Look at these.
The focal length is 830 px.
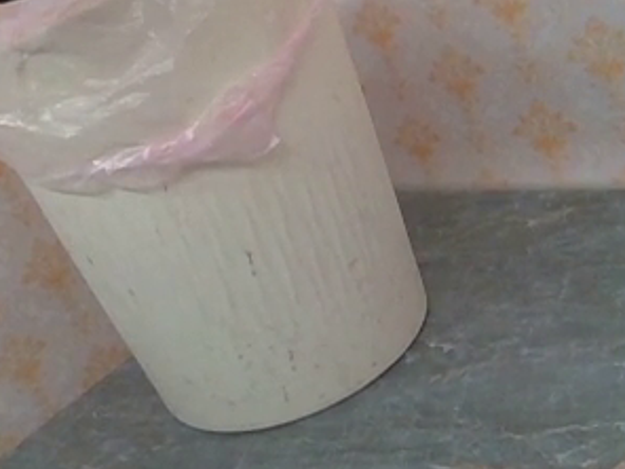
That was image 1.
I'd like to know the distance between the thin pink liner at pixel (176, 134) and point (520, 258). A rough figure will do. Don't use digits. thirty centimetres
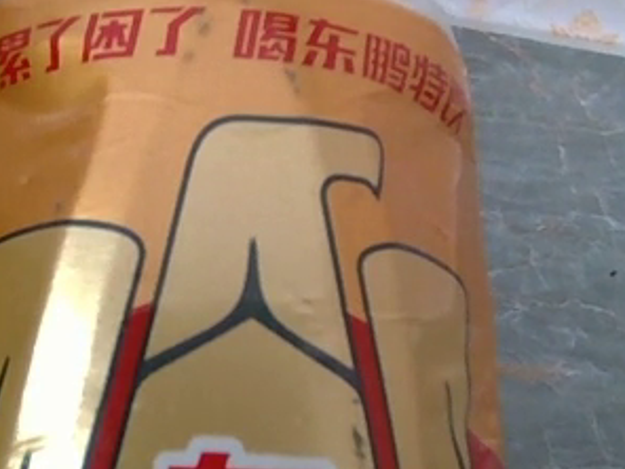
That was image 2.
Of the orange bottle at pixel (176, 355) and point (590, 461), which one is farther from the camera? point (590, 461)
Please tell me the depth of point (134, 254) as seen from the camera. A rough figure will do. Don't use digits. six centimetres
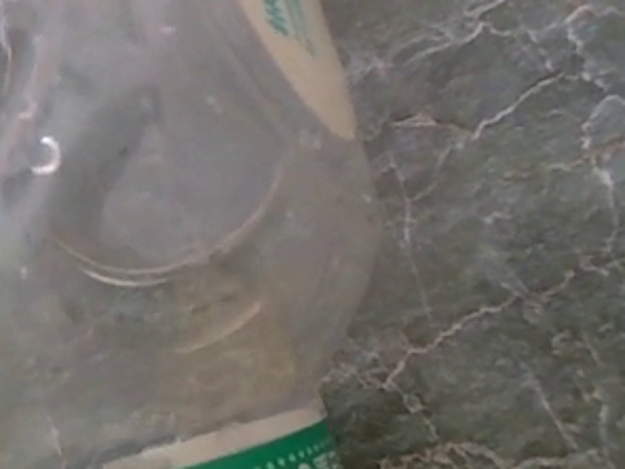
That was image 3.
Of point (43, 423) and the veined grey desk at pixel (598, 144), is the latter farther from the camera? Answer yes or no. yes
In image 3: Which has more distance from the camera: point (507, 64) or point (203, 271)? point (507, 64)
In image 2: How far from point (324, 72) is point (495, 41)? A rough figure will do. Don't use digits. fifty centimetres
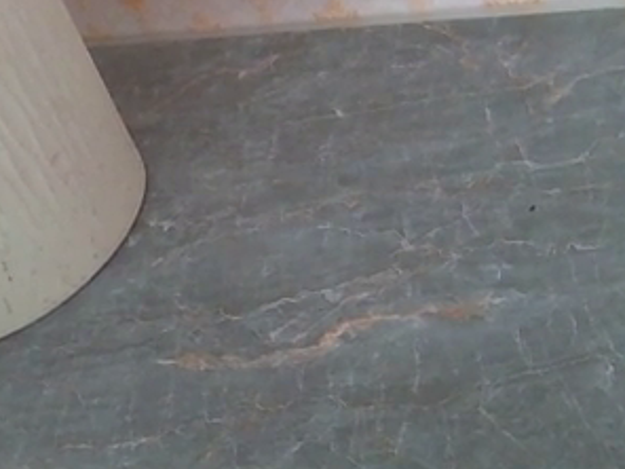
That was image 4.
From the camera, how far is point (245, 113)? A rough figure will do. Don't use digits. sixty centimetres
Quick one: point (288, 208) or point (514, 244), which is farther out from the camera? point (288, 208)
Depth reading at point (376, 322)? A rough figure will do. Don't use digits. forty-two centimetres
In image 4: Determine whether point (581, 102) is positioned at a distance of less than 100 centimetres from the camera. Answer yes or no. yes
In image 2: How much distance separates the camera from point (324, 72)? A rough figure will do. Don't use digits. seven centimetres
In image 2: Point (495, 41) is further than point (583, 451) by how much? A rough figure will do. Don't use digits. twenty-one centimetres
